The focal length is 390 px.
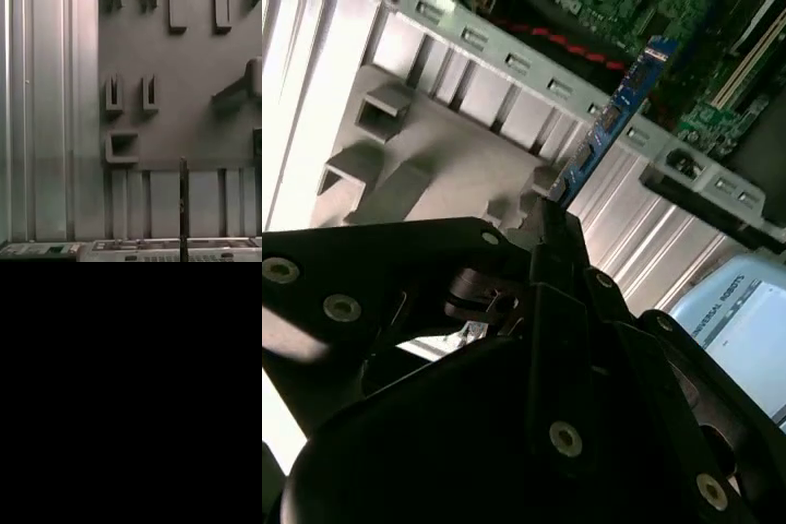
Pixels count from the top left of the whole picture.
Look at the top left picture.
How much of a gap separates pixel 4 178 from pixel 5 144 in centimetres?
3.5

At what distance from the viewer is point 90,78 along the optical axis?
0.40 meters

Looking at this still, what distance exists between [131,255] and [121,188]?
0.09 meters

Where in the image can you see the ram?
[183,215]

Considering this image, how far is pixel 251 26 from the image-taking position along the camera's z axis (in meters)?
0.40

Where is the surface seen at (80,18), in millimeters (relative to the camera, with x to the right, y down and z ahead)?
(-52, -117, 408)

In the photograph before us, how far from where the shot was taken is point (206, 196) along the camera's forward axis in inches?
15.57

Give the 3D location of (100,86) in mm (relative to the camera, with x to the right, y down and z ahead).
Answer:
(-30, -45, 399)

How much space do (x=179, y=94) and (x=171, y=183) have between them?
93 mm

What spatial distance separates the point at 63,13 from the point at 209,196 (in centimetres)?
24.3

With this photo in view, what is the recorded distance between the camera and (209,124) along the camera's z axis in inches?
15.48

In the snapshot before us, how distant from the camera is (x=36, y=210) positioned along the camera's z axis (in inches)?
15.72

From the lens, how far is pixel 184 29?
39.4 centimetres

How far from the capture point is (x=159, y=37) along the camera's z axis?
0.40 metres

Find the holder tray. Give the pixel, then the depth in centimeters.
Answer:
(191, 51), 39.7 centimeters

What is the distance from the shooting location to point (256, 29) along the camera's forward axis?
39.6 cm
